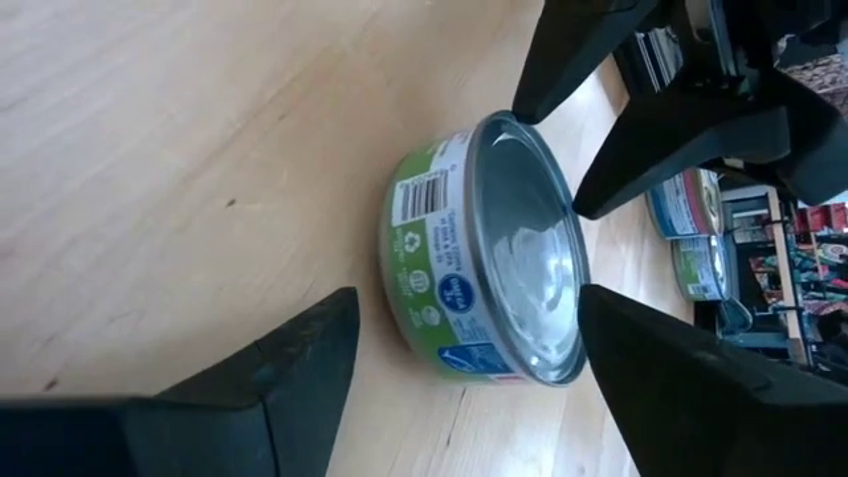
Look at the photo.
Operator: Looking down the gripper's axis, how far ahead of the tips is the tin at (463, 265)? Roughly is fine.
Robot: 0.01m
